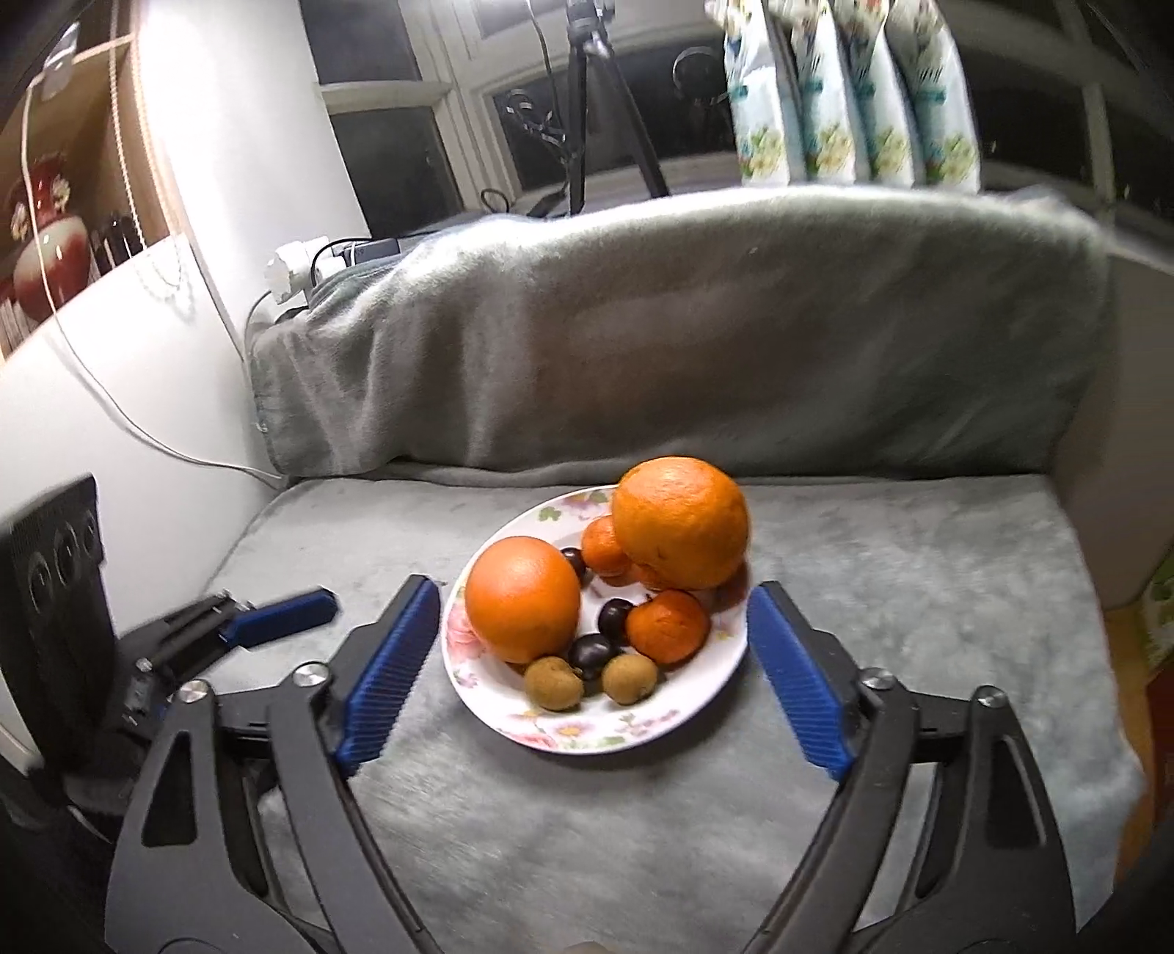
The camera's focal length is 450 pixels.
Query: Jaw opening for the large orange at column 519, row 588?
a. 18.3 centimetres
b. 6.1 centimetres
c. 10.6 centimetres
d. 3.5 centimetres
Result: b
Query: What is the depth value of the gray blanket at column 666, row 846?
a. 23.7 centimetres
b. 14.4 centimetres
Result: b
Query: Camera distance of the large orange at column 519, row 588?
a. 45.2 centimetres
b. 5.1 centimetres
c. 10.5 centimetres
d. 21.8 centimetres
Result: d
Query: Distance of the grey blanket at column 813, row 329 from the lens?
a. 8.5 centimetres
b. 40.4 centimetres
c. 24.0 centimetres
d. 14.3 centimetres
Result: c
